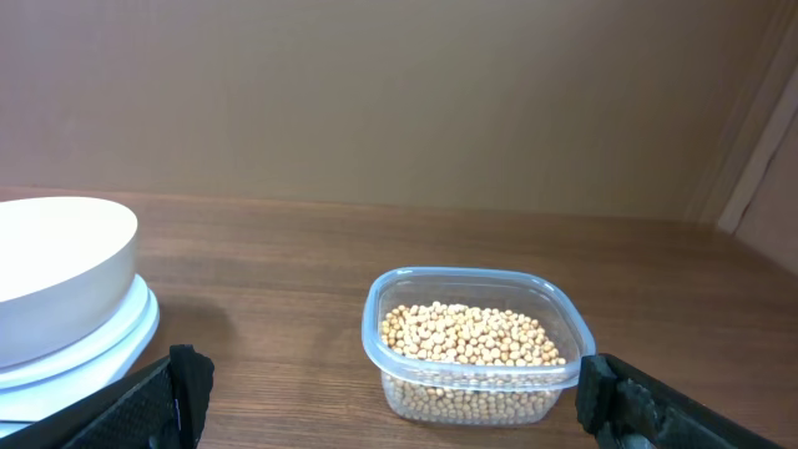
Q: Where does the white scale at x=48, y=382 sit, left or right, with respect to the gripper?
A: left
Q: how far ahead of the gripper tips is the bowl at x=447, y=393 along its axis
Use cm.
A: 12.2
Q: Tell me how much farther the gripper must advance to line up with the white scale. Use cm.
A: 13.0
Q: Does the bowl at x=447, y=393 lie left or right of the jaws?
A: right
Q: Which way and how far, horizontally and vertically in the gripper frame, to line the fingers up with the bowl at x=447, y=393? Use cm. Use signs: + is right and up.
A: 3.3, -13.9
